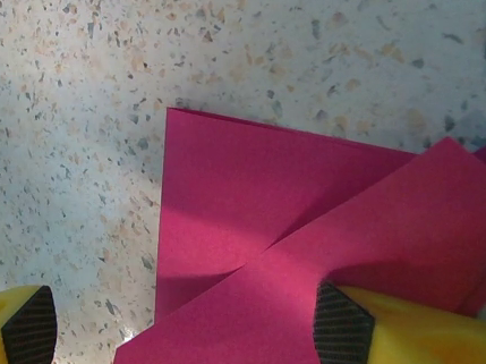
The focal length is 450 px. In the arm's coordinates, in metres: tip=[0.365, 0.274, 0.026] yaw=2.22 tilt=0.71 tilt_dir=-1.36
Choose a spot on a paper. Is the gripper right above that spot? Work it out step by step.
Paper: at (418, 237)
Where the gripper would land: (228, 279)
Gap right in the picture ~ 0.039 m
Gap up in the picture ~ 0.020 m
Picture right, in the arm's axes = (cos(yaw), sin(yaw)) = (cos(2.22), sin(2.22)) = (-0.605, 0.797)
Picture up, in the arm's axes = (-sin(yaw), cos(yaw)) = (-0.797, -0.605)
Move = gap right * picture right + gap up * picture up = 0.039 * (-0.605, 0.797) + 0.020 * (-0.797, -0.605) = (-0.040, 0.019) m
New position = tip + move = (0.365, 0.274) + (-0.040, 0.019) = (0.325, 0.293) m
Length of the move = sqrt((-0.040)**2 + 0.019**2) = 0.044 m
Lined up (within 0.02 m)? 0.044 >= 0.02, so no
